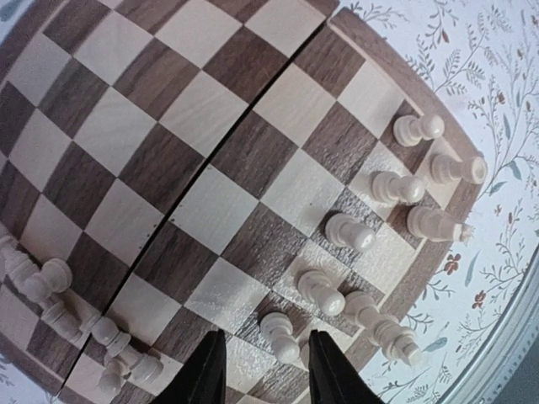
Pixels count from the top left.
### How far sideways must you move the gripper to be aligned with the chessman @ <434, 225>? Answer in cm. Return JSON. Use signs: + is right.
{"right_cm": 8.0}

### How far sideways must you move the gripper to be aligned with the pale pawn @ <345, 231>? Answer in cm. Return JSON. Count right as positive.
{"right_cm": 3.3}

### How far does the TCP still need to travel forward to reach the level of the chessman @ <434, 225>? Answer in cm. Return JSON.
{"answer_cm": 4.3}

### How far does the TCP still need to travel forward to reach the level of the pale pawn @ <345, 231>? Answer in cm. Return JSON.
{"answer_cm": 4.1}

### wrist camera vertical offset from the gripper axis to the chessman @ <434, 225>
Answer in cm. Return JSON. Count down as positive.
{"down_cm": -2.3}

### How much do I need to move up or down, in my own frame, to center the gripper on the pale pawn @ <345, 231>? Answer in cm. Return JSON. Use signs: + is down.
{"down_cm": -2.2}

